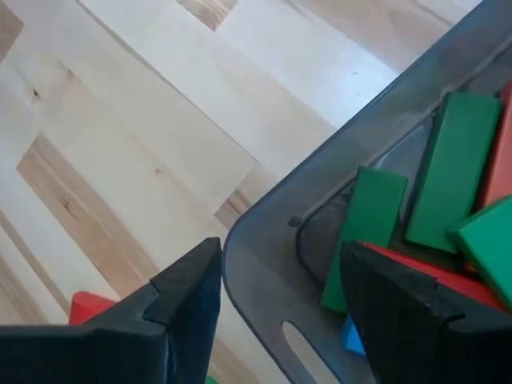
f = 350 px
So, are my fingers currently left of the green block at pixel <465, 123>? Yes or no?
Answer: yes
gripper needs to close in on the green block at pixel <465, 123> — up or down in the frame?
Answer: up
